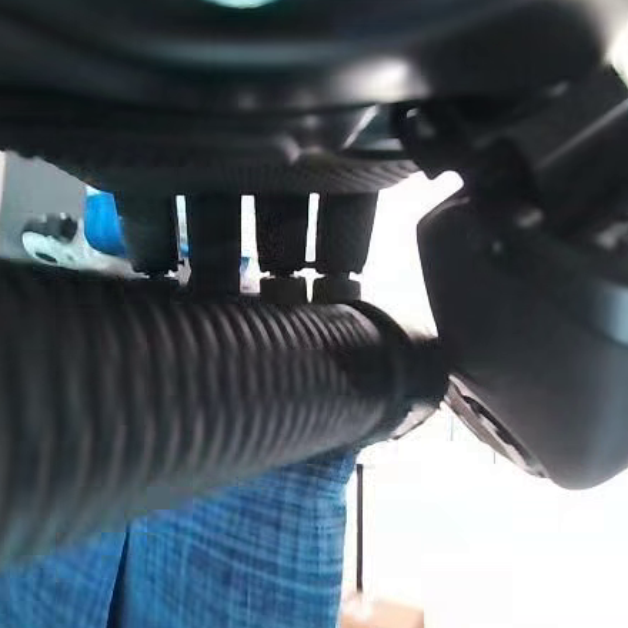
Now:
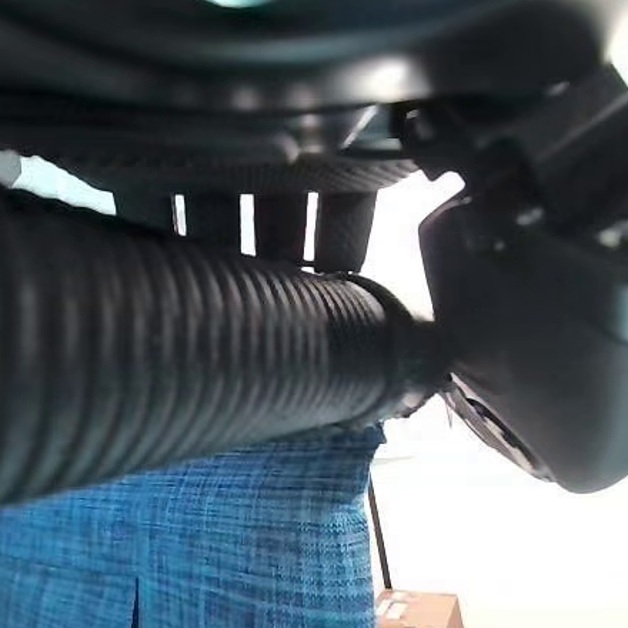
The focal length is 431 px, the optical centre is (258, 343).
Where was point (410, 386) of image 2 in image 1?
on the gripper
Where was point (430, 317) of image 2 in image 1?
on the gripper
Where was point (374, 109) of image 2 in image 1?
on the gripper
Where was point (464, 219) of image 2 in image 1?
on the gripper
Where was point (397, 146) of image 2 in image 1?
on the gripper
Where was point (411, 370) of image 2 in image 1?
on the gripper
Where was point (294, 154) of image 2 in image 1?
on the gripper
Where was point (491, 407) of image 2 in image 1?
on the gripper
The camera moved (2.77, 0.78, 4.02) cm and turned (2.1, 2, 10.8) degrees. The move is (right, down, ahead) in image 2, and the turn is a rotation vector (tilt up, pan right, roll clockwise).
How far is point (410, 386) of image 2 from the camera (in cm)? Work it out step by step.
Same point in image 1: it moves with the camera, so can't triangulate
Estimated depth ≈ 8.1 cm
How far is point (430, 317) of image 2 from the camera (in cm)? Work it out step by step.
Same point in image 1: it moves with the camera, so can't triangulate
Estimated depth ≈ 8.4 cm
